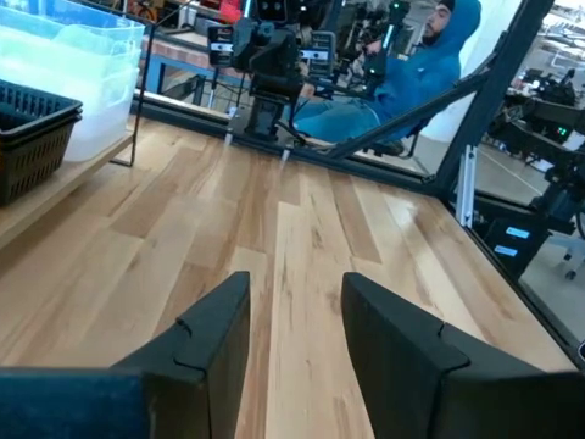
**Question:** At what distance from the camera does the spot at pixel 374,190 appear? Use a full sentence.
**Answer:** The camera sees the spot at pixel 374,190 at a depth of 71.3 cm.

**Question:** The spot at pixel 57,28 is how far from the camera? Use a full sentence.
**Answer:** Measured from the camera, the spot at pixel 57,28 is 33.4 cm away.

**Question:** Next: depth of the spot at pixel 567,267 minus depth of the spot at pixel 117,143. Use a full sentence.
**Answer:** Measured from the camera, the spot at pixel 567,267 sits behind the spot at pixel 117,143 by 310.6 cm.

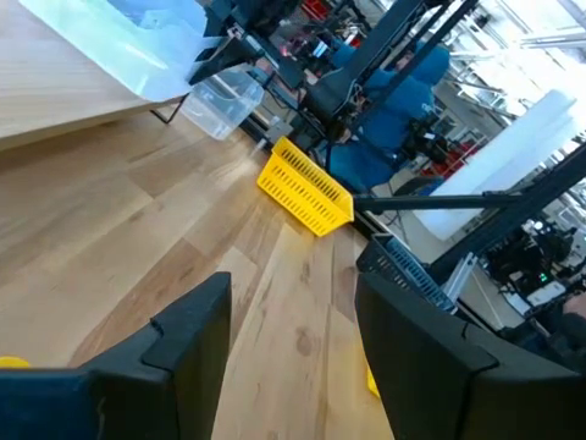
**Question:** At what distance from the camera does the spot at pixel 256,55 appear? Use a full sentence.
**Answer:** The camera sees the spot at pixel 256,55 at a depth of 43.1 cm.

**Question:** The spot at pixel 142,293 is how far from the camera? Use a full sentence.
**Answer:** Measured from the camera, the spot at pixel 142,293 is 28.1 cm away.

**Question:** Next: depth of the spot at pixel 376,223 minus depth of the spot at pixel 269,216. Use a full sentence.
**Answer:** Measured from the camera, the spot at pixel 376,223 sits behind the spot at pixel 269,216 by 25.2 cm.

